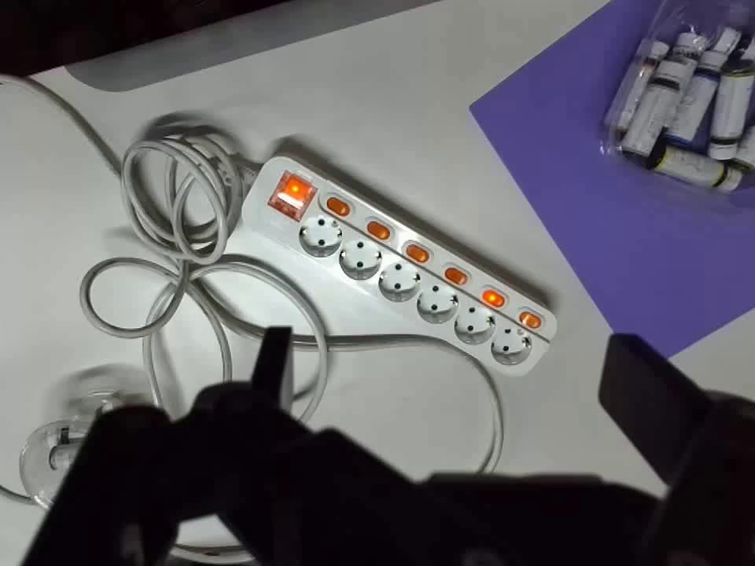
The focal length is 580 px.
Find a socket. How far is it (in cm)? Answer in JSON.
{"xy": [400, 276], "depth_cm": 54.7}
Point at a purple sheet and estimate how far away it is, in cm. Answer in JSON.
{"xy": [683, 254], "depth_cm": 56.1}
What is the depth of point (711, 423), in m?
0.111
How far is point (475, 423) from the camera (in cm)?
62.4
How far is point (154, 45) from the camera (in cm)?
51.0
